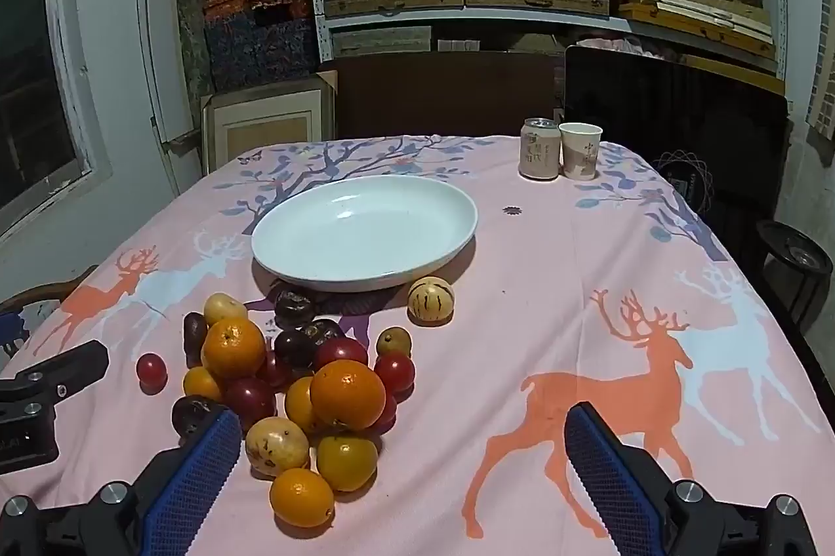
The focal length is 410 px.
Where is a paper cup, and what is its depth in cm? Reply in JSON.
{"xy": [582, 138], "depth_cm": 54.8}
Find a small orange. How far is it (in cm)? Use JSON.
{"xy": [349, 396], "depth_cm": 22.1}
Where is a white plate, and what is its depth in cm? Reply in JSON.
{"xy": [367, 233], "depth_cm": 47.7}
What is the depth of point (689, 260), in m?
0.384
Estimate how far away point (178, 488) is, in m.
0.068
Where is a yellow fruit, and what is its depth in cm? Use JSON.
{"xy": [302, 496], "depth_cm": 19.7}
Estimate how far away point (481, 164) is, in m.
0.653
